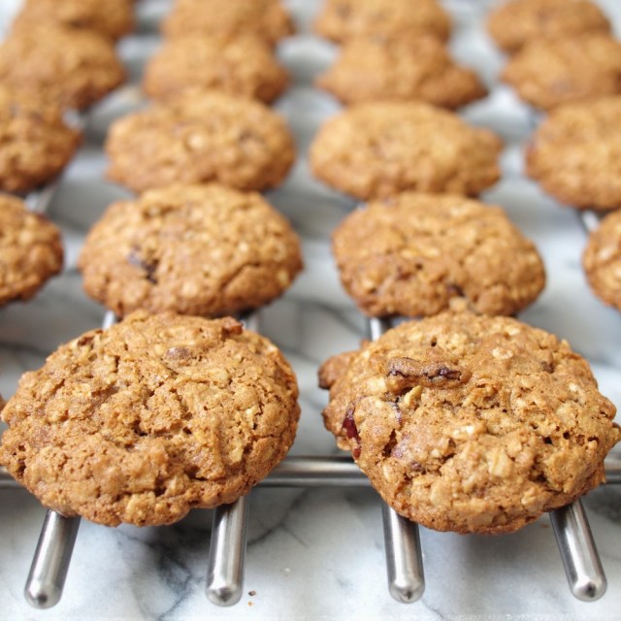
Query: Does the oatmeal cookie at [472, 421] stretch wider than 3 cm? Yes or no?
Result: Yes.
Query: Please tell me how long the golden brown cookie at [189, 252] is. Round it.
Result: Roughly 0.06 m.
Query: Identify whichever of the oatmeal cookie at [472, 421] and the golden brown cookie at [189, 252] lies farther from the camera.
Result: the golden brown cookie
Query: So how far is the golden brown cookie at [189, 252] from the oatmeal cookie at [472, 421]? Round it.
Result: I'd say 0.10 m.
